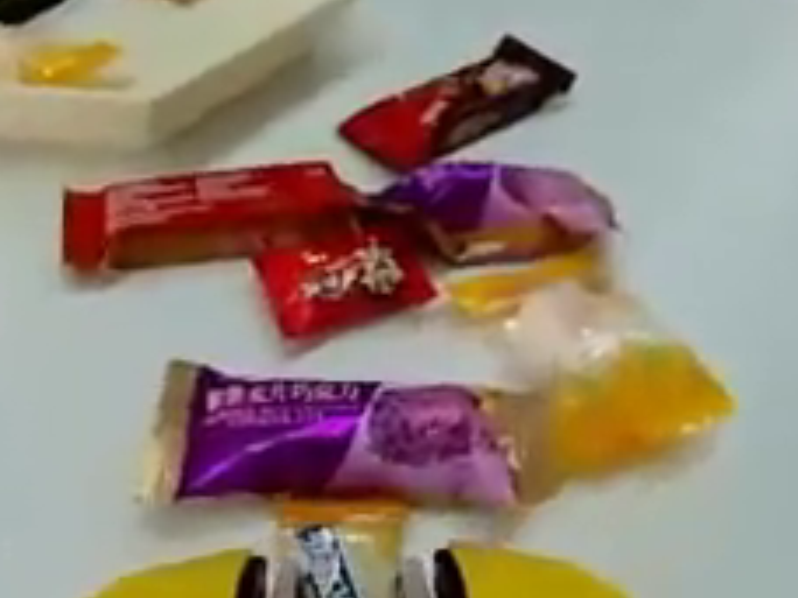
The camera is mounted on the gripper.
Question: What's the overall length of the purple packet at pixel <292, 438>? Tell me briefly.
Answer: The actual length of the purple packet at pixel <292, 438> is close to 7.8 cm.

